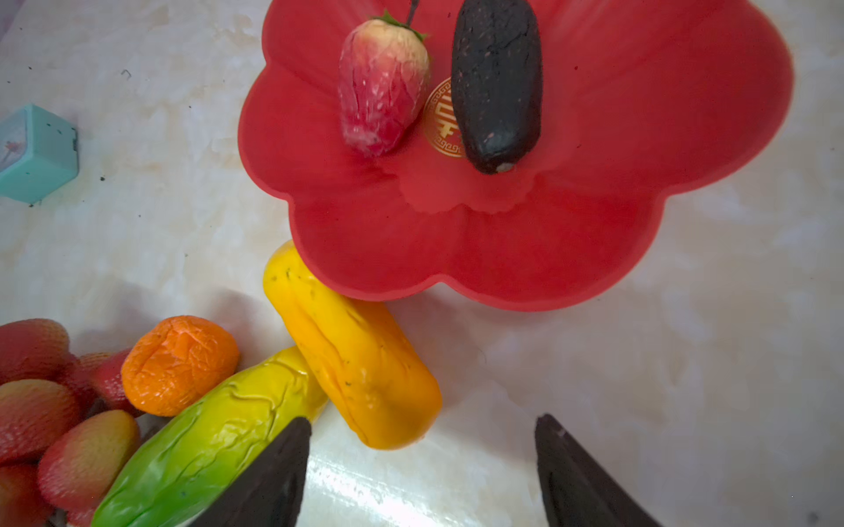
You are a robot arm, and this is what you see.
how much do we translate the arm in the plane perpendicular to the gripper's axis to target the red flower-shaped fruit bowl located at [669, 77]
Measure in inches. Reply in plain English.
Answer:
Aligning the claw with the red flower-shaped fruit bowl in the gripper's own frame takes 4.7 in right and 3.9 in up.
In your own frame, how far and which ways do you need to move to touch the red-yellow strawberry-like fruit located at [80, 465]? Measure in inches. Reply in plain English.
Answer:
The hand-frame displacement from the fingertips to the red-yellow strawberry-like fruit located at [80, 465] is 6.1 in left, 2.1 in down and 0.9 in forward.
To center the gripper on the dark avocado located at [496, 52], go left or right? Reply in plain English.
Answer:
In this image, the dark avocado located at [496, 52] sits on the gripper's right.
How far must the end effector move forward until its tips are level with the red flower-shaped fruit bowl? Measure in inches. Reply in plain English.
Answer:
In the pointing direction, the distance still to close between the jaws and the red flower-shaped fruit bowl is 3.8 in.
